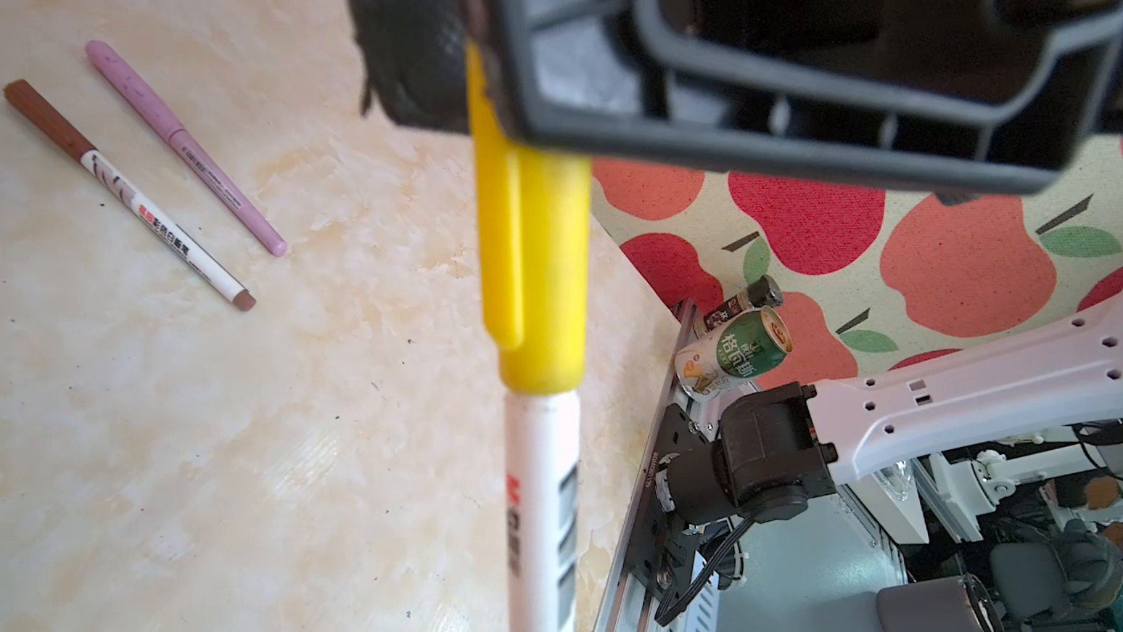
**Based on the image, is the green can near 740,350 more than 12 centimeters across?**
No

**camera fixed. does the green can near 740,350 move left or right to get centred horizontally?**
left

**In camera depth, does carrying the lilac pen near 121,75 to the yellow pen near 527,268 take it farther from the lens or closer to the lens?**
closer

